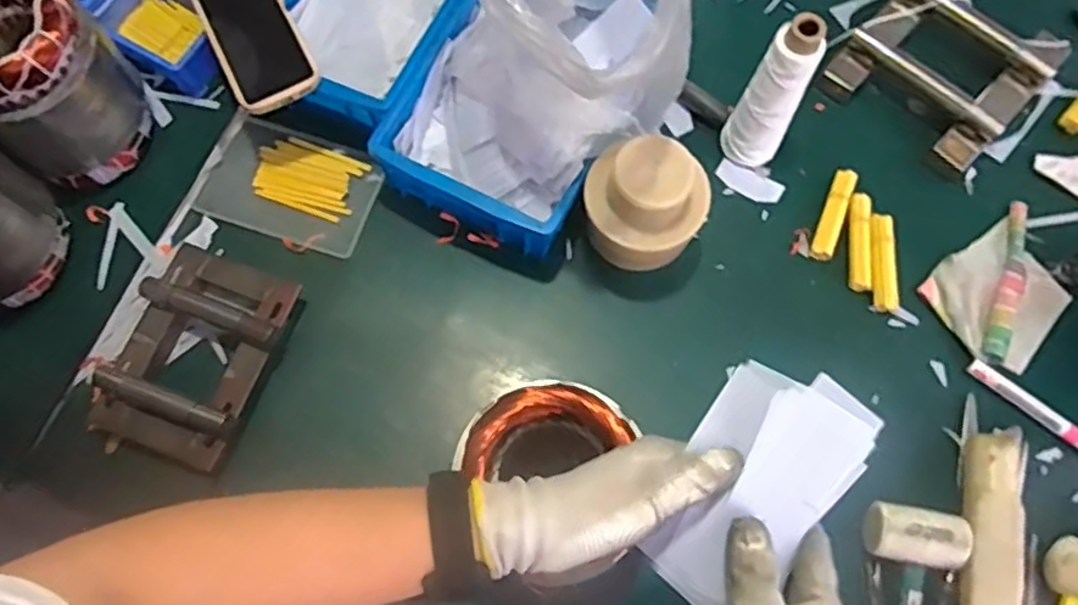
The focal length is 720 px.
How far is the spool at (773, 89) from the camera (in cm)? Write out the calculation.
Endpoints: (814, 13), (736, 164)
Actual span ~ 16.3 cm
Span in the image = sqrt((814 - 736)**2 + (164 - 13)**2) = 170 px
Distance from the camera = focal length * actual span / span in the image = 720 * 16.3 / 170 = 69.0 cm
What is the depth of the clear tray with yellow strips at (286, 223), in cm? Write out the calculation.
Endpoints: (213, 168), (362, 230)
Actual span ~ 17.2 cm
Span in the image = sqrt((362 - 213)**2 + (230 - 168)**2) = 161 px
Distance from the camera = focal length * actual span / span in the image = 720 * 17.2 / 161 = 76.9 cm
